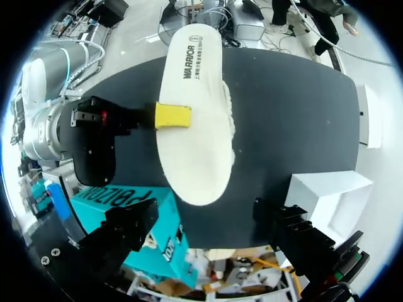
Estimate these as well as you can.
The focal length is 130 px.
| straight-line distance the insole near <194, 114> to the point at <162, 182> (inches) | 11.5 |
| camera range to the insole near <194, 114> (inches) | 5.5 |
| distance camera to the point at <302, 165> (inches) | 12.7 |
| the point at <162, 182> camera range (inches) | 14.9 |
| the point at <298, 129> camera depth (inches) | 11.8 |
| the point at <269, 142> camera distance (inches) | 12.6 |
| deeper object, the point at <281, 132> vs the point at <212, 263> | point at <212, 263> |
